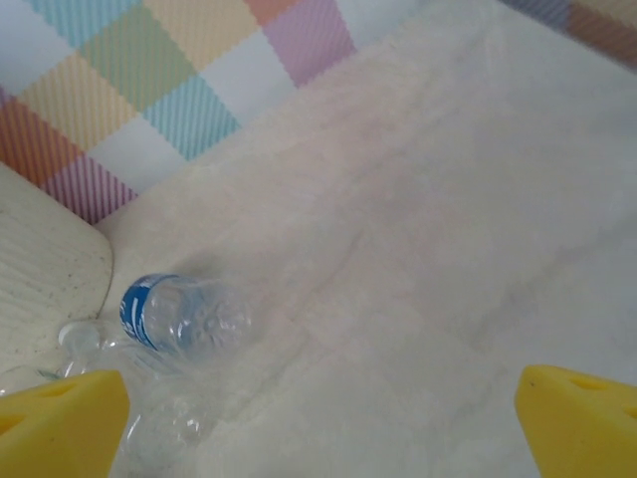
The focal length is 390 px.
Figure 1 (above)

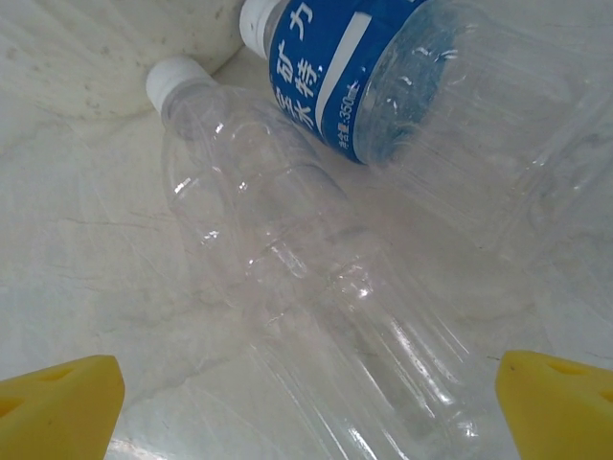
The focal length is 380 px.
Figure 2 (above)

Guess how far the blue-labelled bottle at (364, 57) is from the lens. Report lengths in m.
About 0.119 metres.
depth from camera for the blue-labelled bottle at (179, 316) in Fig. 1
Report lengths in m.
About 0.326 metres.
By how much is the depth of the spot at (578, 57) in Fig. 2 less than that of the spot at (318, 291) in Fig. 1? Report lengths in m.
0.156 metres.
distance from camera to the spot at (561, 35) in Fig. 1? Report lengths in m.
About 0.339 metres.
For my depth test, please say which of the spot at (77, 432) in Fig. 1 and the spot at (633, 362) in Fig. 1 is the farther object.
The spot at (633, 362) in Fig. 1.
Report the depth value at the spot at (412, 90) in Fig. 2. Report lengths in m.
About 0.137 metres.
